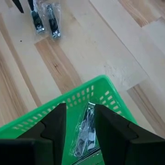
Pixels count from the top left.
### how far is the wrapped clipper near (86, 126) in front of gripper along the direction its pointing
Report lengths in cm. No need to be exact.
Estimated 8 cm.

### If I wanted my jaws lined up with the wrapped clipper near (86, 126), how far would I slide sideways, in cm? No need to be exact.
2 cm right.

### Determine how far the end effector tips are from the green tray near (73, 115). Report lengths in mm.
roughly 120 mm

